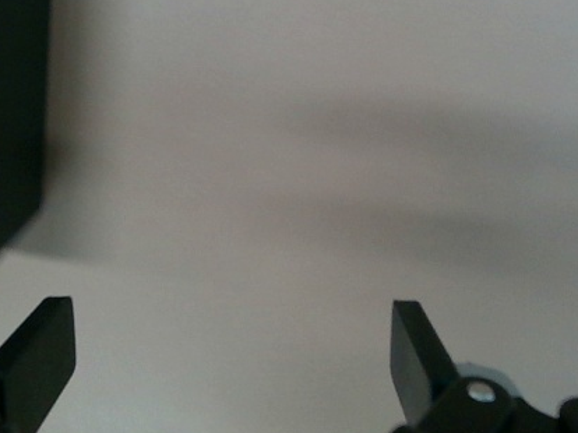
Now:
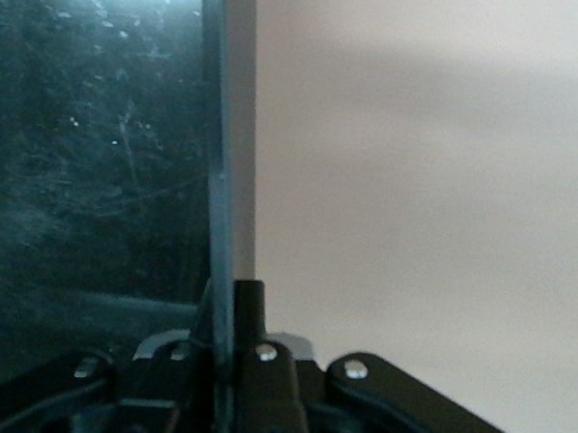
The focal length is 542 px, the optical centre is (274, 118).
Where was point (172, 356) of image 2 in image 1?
on the gripper
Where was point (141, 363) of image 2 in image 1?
on the gripper
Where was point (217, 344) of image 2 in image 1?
on the gripper
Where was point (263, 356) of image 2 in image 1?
on the gripper
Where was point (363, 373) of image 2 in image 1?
on the gripper
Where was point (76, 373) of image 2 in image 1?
on the gripper
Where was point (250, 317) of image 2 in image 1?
on the gripper
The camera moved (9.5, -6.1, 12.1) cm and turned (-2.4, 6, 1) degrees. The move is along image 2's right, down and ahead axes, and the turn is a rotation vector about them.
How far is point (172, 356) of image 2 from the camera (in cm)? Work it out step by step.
Same point in image 1: it moves with the camera, so can't triangulate
Depth by eye: about 11.6 cm
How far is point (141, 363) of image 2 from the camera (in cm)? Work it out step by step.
Same point in image 1: it moves with the camera, so can't triangulate
Depth by eye: about 11.8 cm
